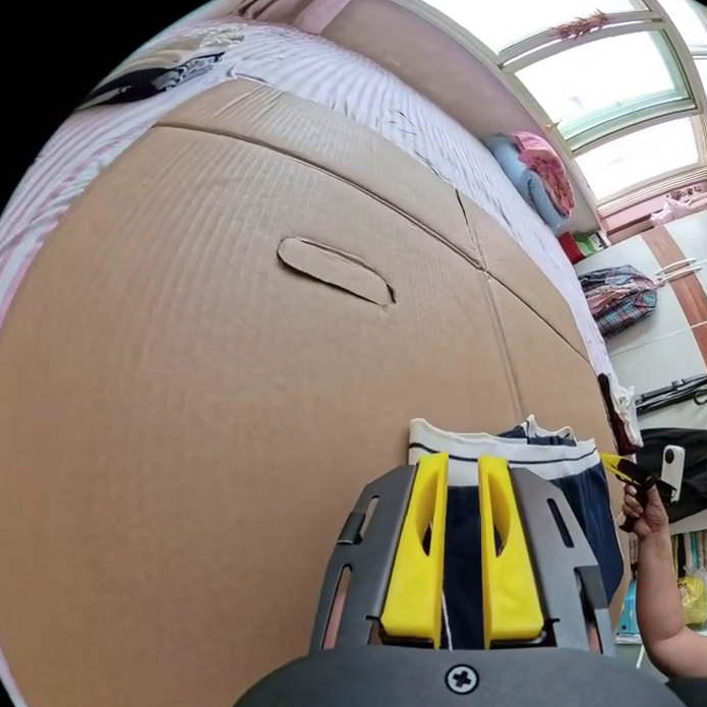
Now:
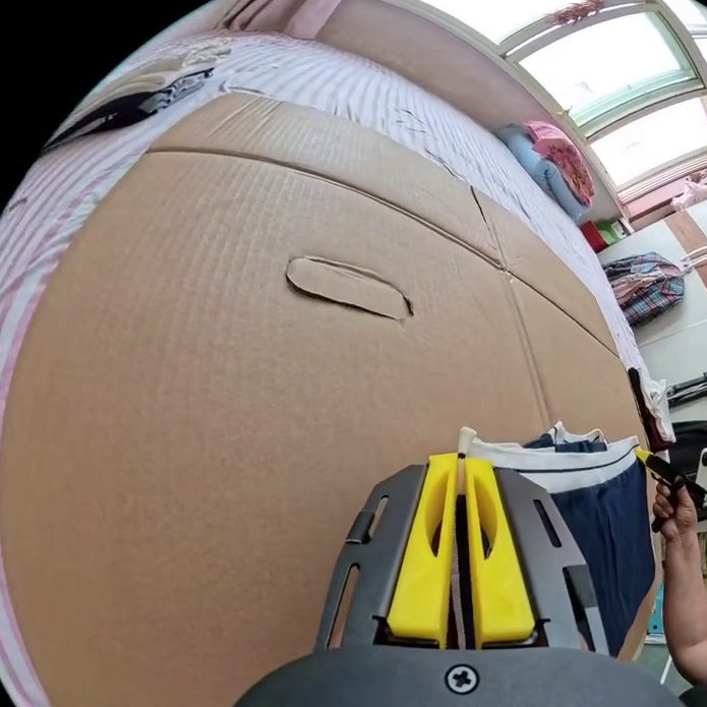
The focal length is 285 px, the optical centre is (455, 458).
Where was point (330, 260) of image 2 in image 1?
[319, 243]
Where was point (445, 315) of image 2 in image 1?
[425, 306]
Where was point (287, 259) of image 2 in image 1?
[279, 238]
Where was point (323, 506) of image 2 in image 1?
[301, 475]
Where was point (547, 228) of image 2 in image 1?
[526, 236]
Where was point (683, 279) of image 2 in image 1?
[656, 292]
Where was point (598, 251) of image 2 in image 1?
[574, 262]
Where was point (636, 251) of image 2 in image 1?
[611, 264]
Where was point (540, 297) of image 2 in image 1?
[516, 299]
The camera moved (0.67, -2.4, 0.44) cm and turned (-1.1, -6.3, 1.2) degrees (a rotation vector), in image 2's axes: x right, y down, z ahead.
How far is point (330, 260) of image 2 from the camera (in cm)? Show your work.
Same point in image 1: (319, 243)
Lens distortion: too large to triangulate
Estimated depth ≈ 23.4 cm
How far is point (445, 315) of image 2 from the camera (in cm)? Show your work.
Same point in image 1: (425, 306)
Lens distortion: too large to triangulate
Estimated depth ≈ 33.4 cm
